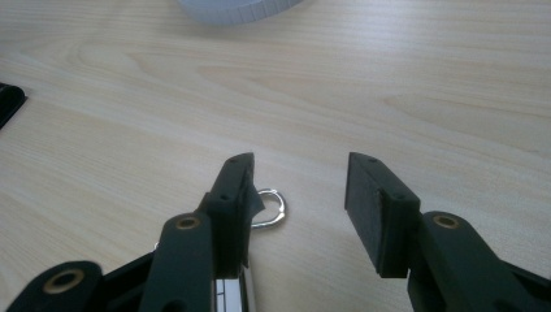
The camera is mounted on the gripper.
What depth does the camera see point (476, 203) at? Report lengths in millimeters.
About 137 mm.

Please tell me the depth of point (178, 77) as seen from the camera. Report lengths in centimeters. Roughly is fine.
About 23 cm.

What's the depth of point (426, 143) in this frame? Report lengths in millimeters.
About 157 mm.

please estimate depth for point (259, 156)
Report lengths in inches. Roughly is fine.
About 7 in.

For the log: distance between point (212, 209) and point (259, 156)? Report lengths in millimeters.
About 108 mm.

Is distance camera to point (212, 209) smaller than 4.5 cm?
No.

